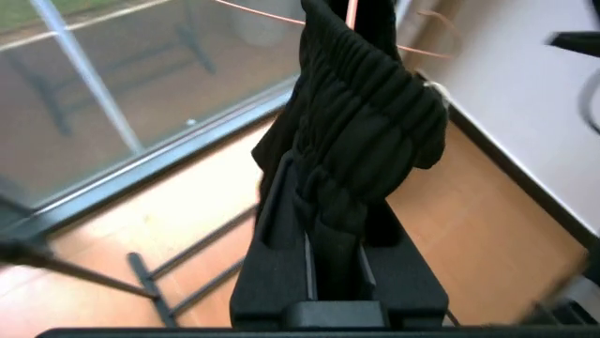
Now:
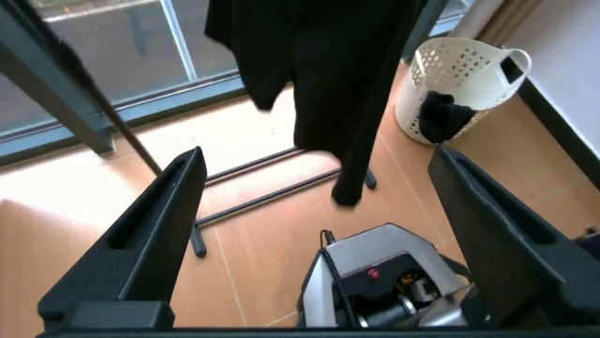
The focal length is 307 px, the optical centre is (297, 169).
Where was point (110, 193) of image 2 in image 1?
[64, 303]
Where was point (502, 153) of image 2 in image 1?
[439, 167]
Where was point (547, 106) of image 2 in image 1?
[467, 118]
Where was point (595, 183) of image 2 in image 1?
[515, 179]
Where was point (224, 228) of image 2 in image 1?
[201, 308]
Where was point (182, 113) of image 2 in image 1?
[129, 192]
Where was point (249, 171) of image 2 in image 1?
[215, 239]
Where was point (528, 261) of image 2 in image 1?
on the gripper
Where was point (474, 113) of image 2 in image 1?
hidden
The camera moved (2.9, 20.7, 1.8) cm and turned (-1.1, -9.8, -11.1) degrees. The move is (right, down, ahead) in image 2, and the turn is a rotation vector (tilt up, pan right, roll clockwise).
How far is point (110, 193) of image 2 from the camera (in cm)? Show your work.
Match in image 1: (64, 303)
Lens distortion: small
Without the rotation = (64, 303) rotated by (1.1, 9.8, 11.1) degrees = (121, 245)
Parallax in y = 245 − 193 = 52 px
Pixels from centre = 245 − 169 = 76 px
Depth = (focal length × move down − pixels from centre × move ahead) / parallax = (307 × 20.7 − 76 × 1.8) / 52 = (6354.9 − 136.8) / 52 = 6218.1 / 52 = 119.6 cm
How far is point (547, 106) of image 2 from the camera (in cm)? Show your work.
Match in image 1: (467, 118)
Lens distortion: small
Without the rotation = (467, 118) rotated by (1.1, 9.8, 11.1) degrees = (552, 149)
Parallax in y = 149 − 106 = 43 px
Pixels from centre = 149 − 169 = -20 px
Depth = (focal length × move down − pixels from centre × move ahead) / parallax = (307 × 20.7 − (-20) × 1.8) / 43 = (6354.9 − (-36)) / 43 = 6390.9 / 43 = 148.6 cm
